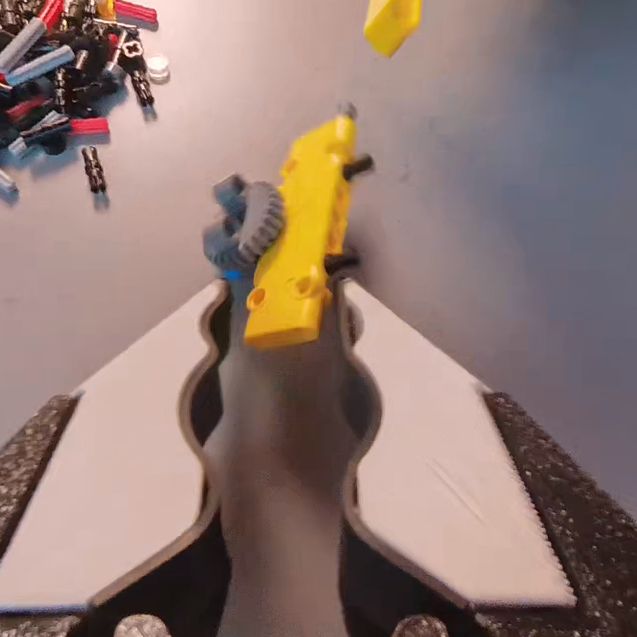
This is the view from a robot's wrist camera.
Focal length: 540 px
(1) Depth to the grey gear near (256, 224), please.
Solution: 14.5 centimetres
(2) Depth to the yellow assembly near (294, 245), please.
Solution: 14.2 centimetres
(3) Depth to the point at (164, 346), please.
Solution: 10.6 centimetres
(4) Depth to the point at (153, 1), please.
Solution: 20.8 centimetres
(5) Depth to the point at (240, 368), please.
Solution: 16.2 centimetres
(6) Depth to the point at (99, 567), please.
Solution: 6.4 centimetres
